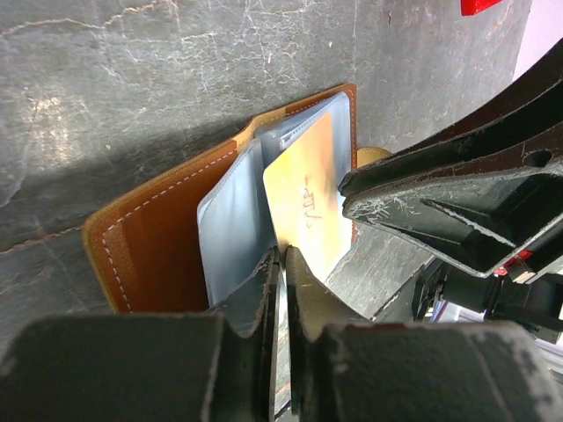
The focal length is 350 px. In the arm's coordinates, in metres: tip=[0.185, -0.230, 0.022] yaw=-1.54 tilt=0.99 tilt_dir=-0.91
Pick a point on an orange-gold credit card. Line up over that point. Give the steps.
Orange-gold credit card: at (300, 180)
Going straight down, the gripper lands at: (253, 246)
Gap right in the image ~ 0.014 m
Gap up in the image ~ 0.031 m
Image right, in the arm's axes = (cos(yaw), sin(yaw)) = (cos(-1.54), sin(-1.54)) = (0.031, -1.000)
Image up, in the arm's axes = (-sin(yaw), cos(yaw)) = (1.000, 0.031)
Move = gap right * image right + gap up * image up = 0.014 * (0.031, -1.000) + 0.031 * (1.000, 0.031) = (0.031, -0.013) m
Goal = tip + move = (0.185, -0.230) + (0.031, -0.013) = (0.216, -0.243) m
Distance to move = sqrt(0.031**2 + (-0.013)**2) = 0.034 m
Already lined up (within 0.02 m)? 0.034 >= 0.02, so no
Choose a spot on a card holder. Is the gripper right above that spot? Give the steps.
Card holder: at (142, 239)
Going straight down, the gripper lands at: (253, 246)
Gap right in the image ~ -0.054 m
Gap up in the image ~ 0.024 m
Image right, in the arm's axes = (cos(yaw), sin(yaw)) = (cos(-1.54), sin(-1.54)) = (0.031, -1.000)
Image up, in the arm's axes = (-sin(yaw), cos(yaw)) = (1.000, 0.031)
Move = gap right * image right + gap up * image up = -0.054 * (0.031, -1.000) + 0.024 * (1.000, 0.031) = (0.022, 0.055) m
Goal = tip + move = (0.185, -0.230) + (0.022, 0.055) = (0.207, -0.175) m
Distance to move = sqrt(0.022**2 + 0.055**2) = 0.059 m
Lined up (within 0.02 m)? 0.059 >= 0.02, so no
